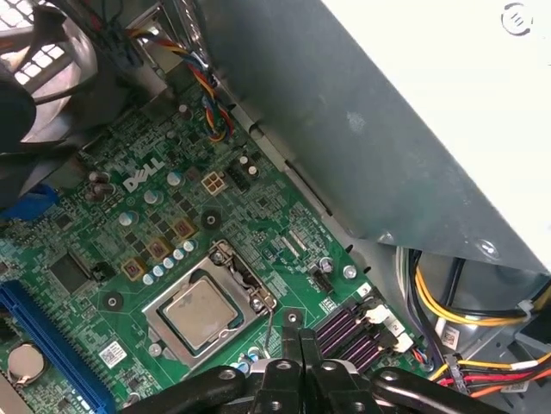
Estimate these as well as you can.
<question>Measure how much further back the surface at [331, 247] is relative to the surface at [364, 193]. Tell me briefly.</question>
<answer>Close to 3.0 in.</answer>
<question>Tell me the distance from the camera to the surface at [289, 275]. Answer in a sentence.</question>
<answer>The camera is 7.8 in from the surface at [289, 275].</answer>
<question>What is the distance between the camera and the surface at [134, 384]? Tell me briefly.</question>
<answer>Around 7.5 in.</answer>
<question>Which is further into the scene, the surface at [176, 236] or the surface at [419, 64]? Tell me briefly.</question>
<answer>Farther: the surface at [176, 236]</answer>
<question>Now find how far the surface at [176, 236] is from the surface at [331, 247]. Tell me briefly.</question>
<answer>3.5 in</answer>
